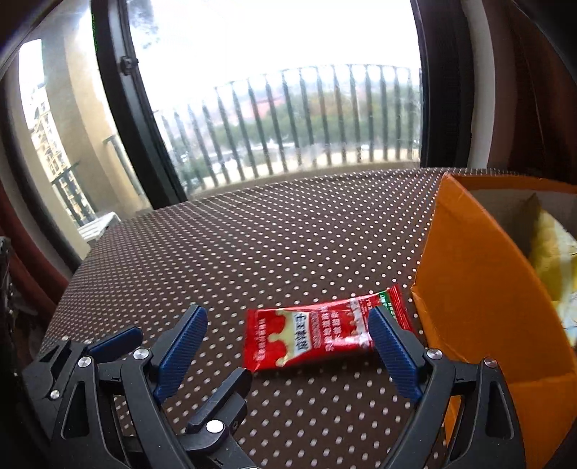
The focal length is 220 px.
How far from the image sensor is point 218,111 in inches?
18.37

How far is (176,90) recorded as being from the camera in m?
0.401

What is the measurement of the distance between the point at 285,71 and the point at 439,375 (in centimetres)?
57.8

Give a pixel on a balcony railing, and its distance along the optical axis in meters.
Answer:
(307, 119), 0.500 meters

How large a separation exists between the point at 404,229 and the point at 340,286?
118 millimetres

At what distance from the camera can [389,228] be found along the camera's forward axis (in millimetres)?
254

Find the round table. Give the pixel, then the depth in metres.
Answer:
(288, 235), 0.277 metres

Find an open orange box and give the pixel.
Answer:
(475,288)

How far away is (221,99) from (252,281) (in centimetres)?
46.8

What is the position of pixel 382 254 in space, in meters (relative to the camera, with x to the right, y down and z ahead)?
(0.103, 0.007, 0.228)

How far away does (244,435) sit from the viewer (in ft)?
0.398

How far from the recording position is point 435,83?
0.330 meters

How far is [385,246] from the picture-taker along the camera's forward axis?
23.5 cm

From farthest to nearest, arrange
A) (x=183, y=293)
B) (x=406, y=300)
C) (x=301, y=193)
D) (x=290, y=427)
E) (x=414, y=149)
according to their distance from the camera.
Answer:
(x=414, y=149) → (x=301, y=193) → (x=183, y=293) → (x=406, y=300) → (x=290, y=427)

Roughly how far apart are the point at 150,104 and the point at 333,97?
1.528 ft

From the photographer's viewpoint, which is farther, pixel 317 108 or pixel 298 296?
pixel 317 108

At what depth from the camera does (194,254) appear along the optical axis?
28.4 cm

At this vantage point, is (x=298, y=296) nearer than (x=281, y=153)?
Yes

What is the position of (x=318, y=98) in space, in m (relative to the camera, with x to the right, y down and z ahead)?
(0.079, -0.367, 0.456)

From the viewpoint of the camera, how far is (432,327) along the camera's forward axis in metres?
0.145

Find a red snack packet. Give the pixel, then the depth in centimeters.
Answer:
(307, 335), 16.4 centimeters

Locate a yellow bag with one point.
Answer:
[551, 245]
